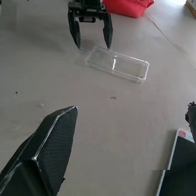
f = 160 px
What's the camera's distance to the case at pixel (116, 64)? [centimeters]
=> Approximately 32.6 cm.
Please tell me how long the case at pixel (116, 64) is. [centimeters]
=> Approximately 12.6 cm.
